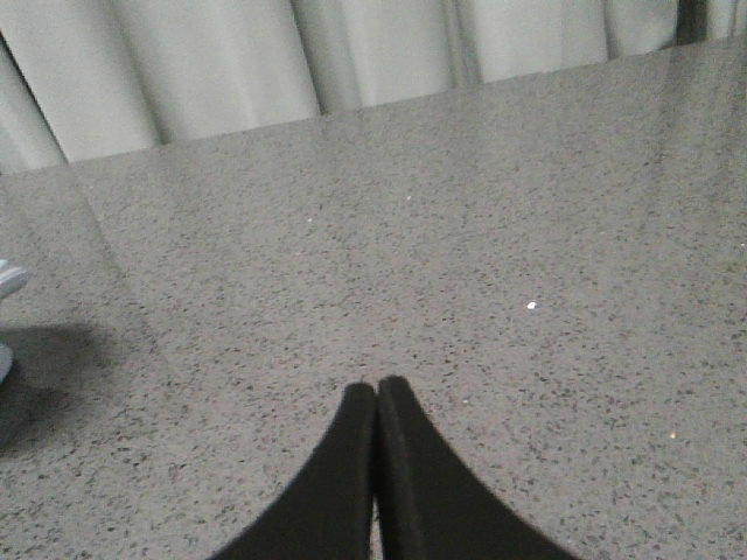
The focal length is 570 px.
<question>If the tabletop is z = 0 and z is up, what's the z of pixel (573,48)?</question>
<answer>0.8 in</answer>
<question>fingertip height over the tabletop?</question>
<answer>4.2 in</answer>
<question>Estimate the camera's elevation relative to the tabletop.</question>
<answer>7.9 in</answer>
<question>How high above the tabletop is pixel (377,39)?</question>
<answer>2.4 in</answer>
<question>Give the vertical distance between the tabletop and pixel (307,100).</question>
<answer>0.7 in</answer>
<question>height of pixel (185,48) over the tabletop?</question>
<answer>3.3 in</answer>
